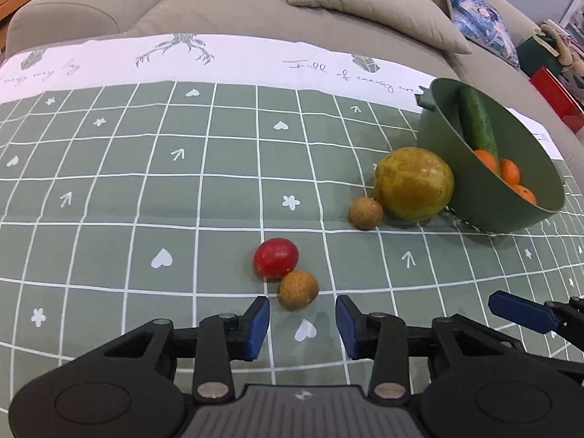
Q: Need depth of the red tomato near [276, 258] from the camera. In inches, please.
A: 7.6 inches
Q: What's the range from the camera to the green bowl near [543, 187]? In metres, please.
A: 0.276 metres
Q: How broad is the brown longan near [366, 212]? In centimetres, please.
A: 2.8 centimetres
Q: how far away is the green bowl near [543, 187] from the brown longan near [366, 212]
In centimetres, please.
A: 25.0 centimetres
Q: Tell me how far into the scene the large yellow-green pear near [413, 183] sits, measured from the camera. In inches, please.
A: 8.6 inches
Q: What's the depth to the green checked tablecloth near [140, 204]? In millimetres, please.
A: 210 millimetres
